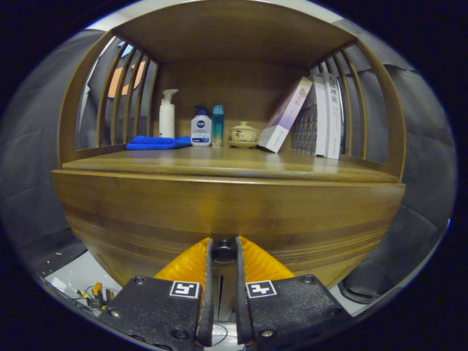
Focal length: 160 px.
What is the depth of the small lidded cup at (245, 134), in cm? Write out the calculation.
Real span ≈ 7.8 cm
Edges: (229, 133), (257, 135)
Span in the image = √((257 - 229)² + (135 - 133)²) = 28 px
Distance from the camera = focal length × real span / span in the image = 160 × 7.8 / 28 = 44.6 cm
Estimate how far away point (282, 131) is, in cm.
32.1
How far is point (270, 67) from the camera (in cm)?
41.3
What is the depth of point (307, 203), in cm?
11.7
